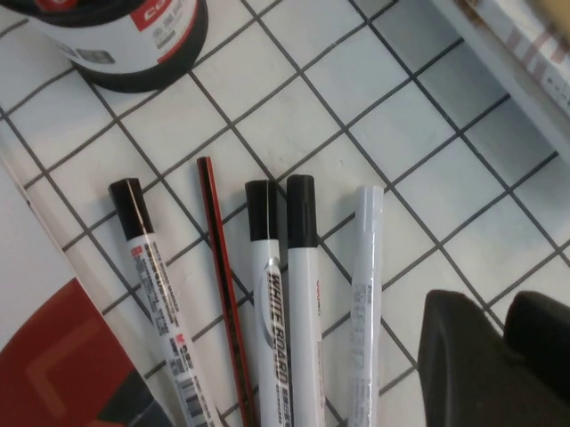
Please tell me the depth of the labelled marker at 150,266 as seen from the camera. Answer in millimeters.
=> 271 millimeters
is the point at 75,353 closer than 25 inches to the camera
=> Yes
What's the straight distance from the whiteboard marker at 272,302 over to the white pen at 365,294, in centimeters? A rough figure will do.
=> 5 centimeters
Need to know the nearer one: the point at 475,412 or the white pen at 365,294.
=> The point at 475,412
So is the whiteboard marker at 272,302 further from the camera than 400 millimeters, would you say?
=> No
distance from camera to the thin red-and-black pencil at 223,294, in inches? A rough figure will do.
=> 11 inches
